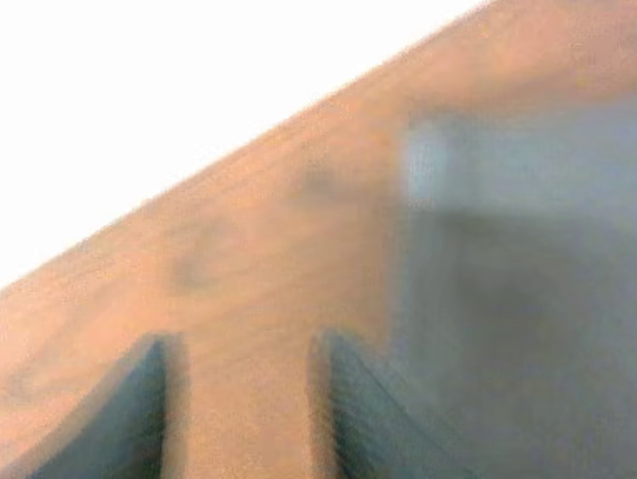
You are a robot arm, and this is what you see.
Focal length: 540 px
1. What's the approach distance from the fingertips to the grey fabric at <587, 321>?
Around 3.6 in.
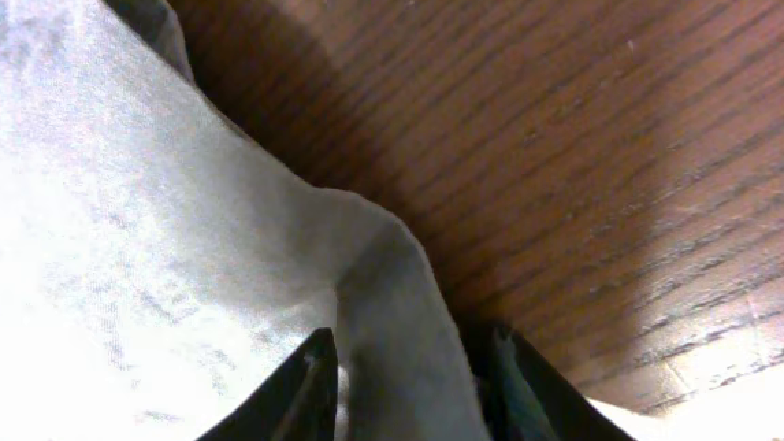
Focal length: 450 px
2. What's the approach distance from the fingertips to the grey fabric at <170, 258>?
Around 0.8 in.
